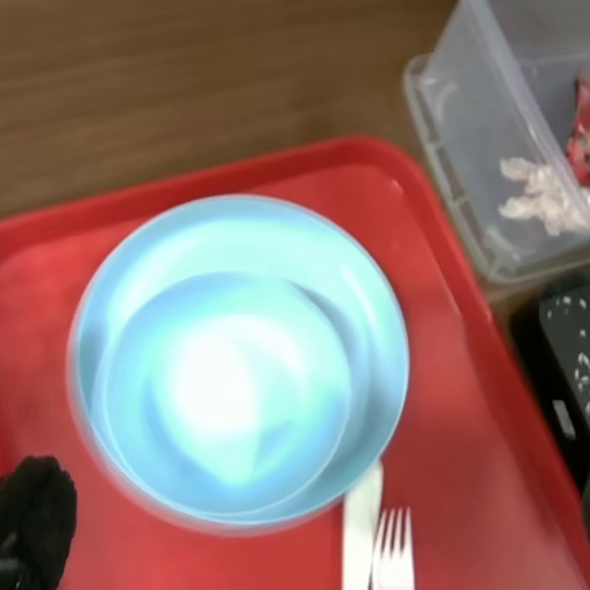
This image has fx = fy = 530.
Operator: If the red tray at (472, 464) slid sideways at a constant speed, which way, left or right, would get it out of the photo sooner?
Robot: right
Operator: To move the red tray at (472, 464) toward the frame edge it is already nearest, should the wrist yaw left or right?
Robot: left
